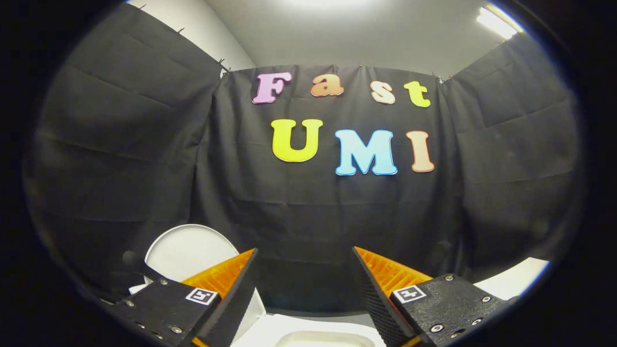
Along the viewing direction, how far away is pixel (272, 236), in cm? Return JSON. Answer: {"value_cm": 94.6}
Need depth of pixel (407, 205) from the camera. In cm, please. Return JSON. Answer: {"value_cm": 93.5}
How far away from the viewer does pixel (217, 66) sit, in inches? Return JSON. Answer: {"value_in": 45.1}
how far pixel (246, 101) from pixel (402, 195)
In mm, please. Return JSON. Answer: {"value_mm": 1198}
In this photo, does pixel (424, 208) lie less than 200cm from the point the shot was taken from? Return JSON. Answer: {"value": true}
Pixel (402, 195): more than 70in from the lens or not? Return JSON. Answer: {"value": false}
